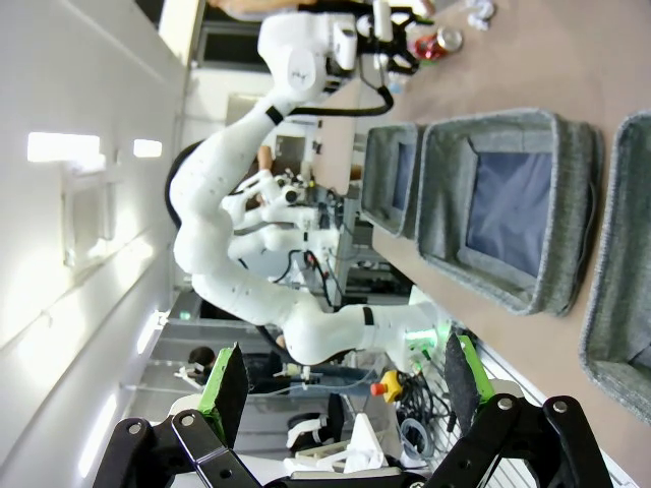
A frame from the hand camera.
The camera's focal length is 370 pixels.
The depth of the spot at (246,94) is 569.1 cm.
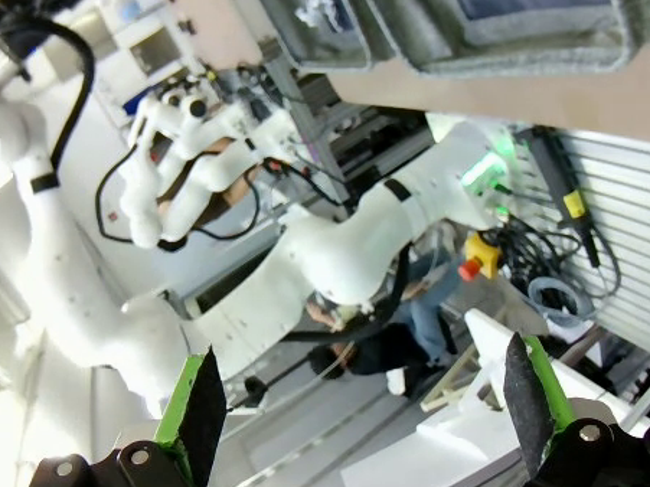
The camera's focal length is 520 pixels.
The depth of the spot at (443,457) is 103.0 cm.
